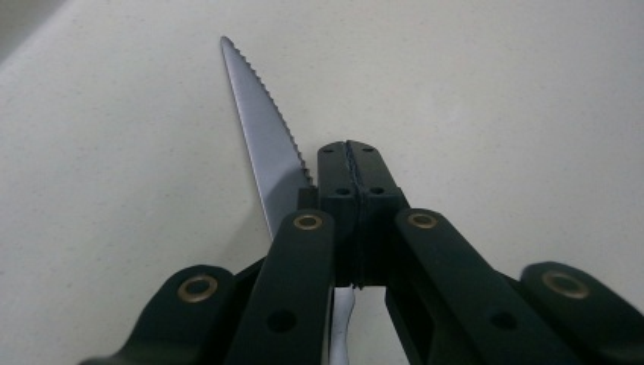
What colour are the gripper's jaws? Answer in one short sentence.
The gripper's jaws are black.
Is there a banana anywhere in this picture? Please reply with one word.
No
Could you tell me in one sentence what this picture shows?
A black robotic gripper is positioned over a metal knife with a serrated edge, which lies on a pale, speckled surface.
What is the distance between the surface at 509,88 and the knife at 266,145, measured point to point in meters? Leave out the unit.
0.102
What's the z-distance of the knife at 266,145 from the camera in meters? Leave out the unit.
0.104
